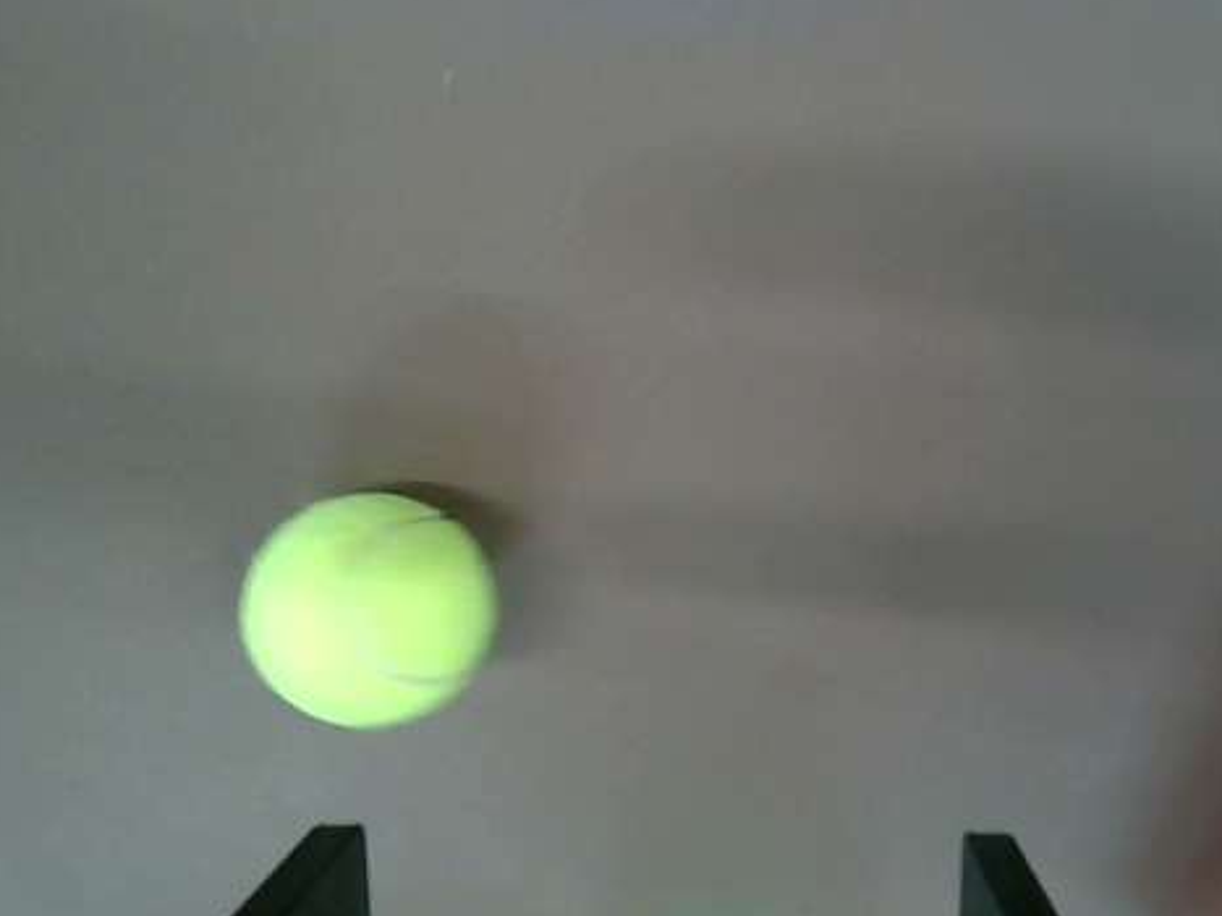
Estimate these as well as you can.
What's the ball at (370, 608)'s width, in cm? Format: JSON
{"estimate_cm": 7.0}
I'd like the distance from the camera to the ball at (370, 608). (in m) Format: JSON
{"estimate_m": 0.268}
